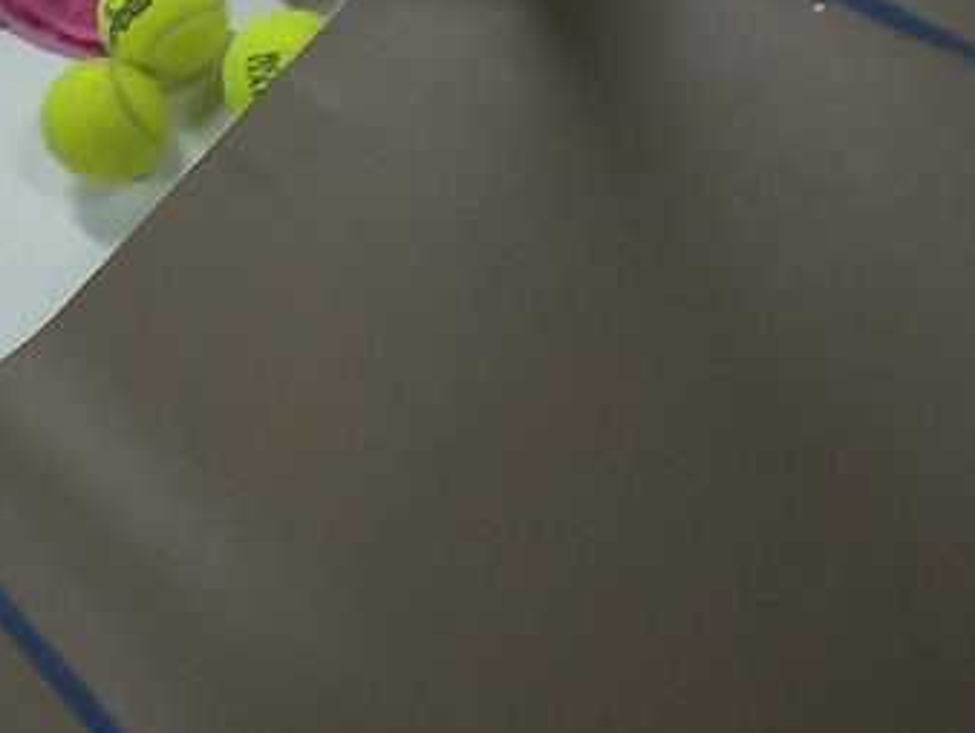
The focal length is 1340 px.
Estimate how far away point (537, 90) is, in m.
0.537
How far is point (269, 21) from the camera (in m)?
0.668
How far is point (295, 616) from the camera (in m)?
0.479
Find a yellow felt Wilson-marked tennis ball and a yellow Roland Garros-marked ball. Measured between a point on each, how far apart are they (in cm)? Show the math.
Yellow felt Wilson-marked tennis ball: at (162, 18), depth ≈ 68.0 cm
Yellow Roland Garros-marked ball: at (258, 47), depth ≈ 65.8 cm
Difference across the image ≈ 5.4 cm
Depth difference = 68.0 - 65.8 = 2.2 cm
Distance = sqrt(difference across the image^2 + depth difference^2) = sqrt(5.4^2 + 2.2^2) = 5.8 cm
